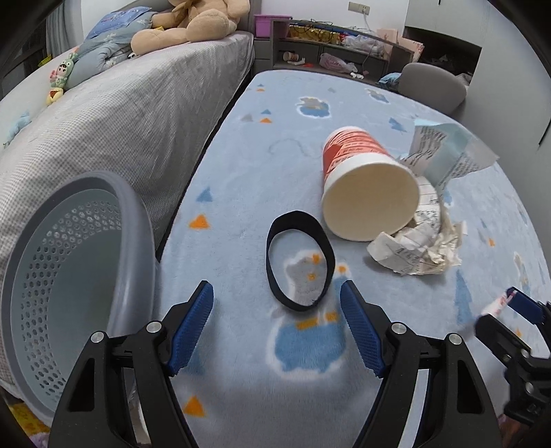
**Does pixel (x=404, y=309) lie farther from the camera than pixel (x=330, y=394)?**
yes

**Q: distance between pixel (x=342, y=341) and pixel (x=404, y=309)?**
5.5 centimetres

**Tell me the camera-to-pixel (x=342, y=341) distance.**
11.7 centimetres

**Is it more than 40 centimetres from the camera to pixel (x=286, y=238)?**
no

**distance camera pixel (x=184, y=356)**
7.0 centimetres

